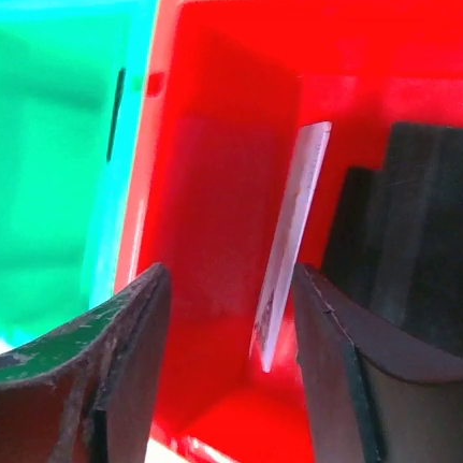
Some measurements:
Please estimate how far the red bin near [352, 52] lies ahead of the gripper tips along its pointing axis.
65 mm
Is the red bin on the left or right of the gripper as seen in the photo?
right
